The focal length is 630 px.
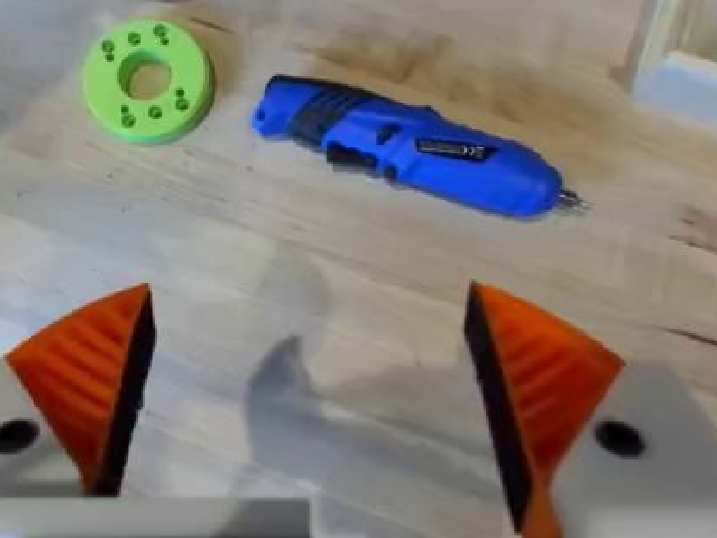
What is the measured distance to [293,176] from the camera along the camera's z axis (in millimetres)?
441

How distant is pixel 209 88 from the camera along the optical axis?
17.24 inches

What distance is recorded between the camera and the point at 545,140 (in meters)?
0.453

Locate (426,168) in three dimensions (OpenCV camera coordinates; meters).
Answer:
(0.042, -0.064, 0.406)

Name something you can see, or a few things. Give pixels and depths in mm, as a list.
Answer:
- screwdriver (414,143): 405 mm
- lime-green disc (150,83): 443 mm

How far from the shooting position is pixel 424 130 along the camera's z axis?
0.407 metres

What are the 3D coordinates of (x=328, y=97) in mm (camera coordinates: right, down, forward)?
(-20, -113, 413)

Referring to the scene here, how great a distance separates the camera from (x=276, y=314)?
426 millimetres

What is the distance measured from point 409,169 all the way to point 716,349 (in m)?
0.234

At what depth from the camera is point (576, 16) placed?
468mm

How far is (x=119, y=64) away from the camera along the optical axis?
42.6cm

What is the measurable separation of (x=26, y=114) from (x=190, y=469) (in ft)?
0.918

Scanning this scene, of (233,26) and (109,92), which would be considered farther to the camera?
(233,26)

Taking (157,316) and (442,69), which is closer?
(157,316)

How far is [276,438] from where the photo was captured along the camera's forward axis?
0.414m

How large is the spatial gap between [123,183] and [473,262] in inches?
9.86

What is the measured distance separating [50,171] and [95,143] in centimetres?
3.8
